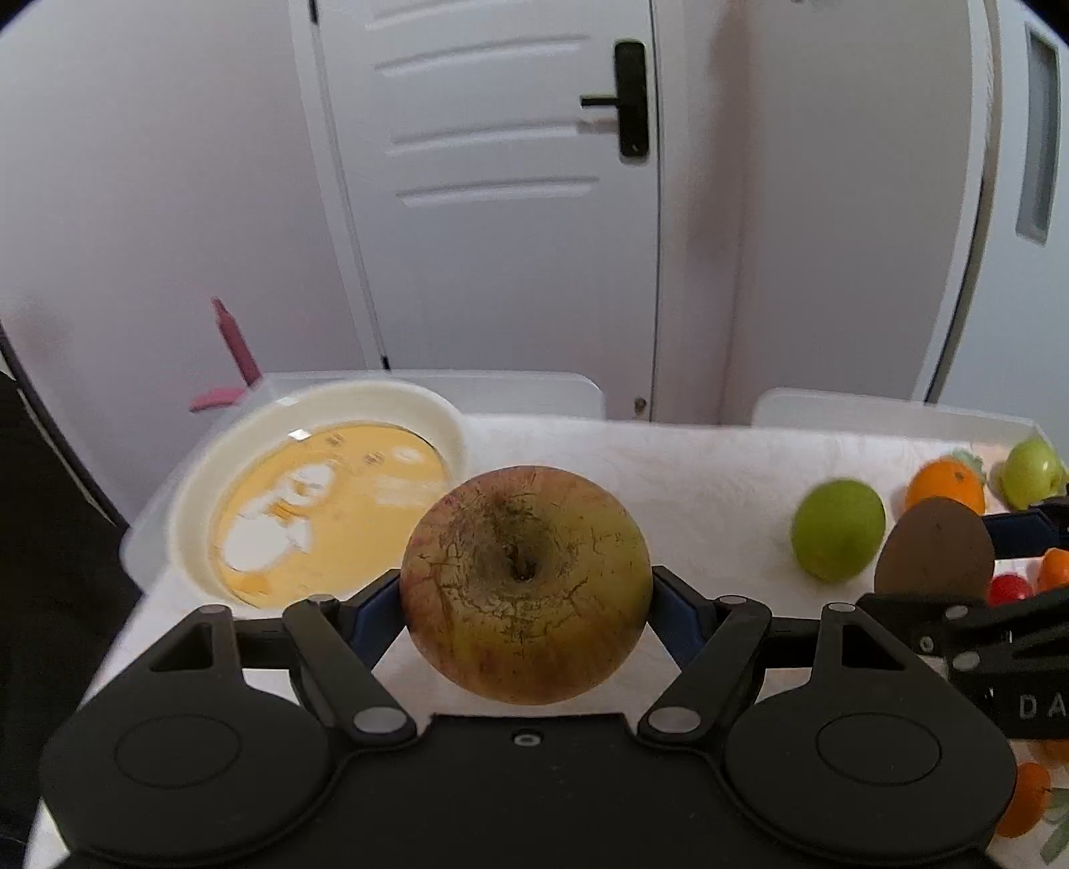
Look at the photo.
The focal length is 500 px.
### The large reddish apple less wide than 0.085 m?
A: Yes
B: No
A

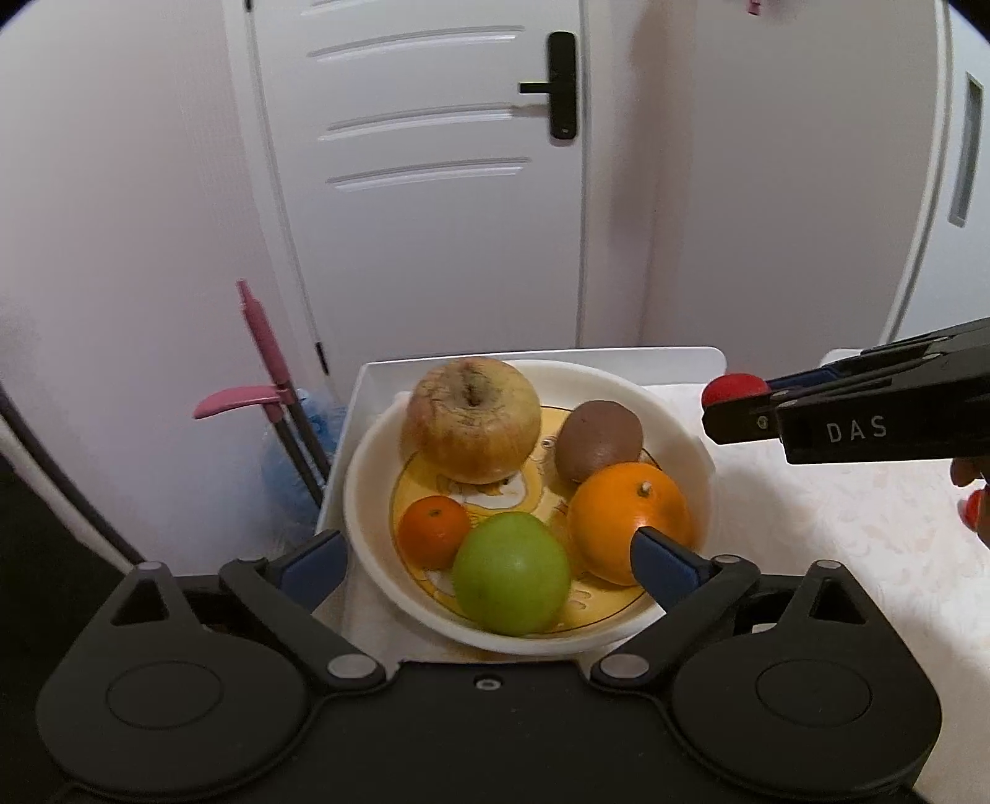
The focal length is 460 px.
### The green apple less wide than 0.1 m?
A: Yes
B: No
A

